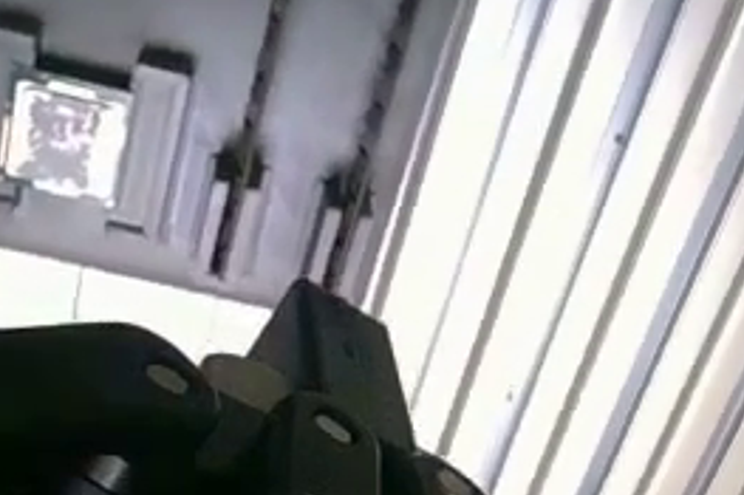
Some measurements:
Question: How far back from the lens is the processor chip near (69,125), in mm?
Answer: ~341 millimeters

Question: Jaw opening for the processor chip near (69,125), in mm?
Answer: ~36 millimeters

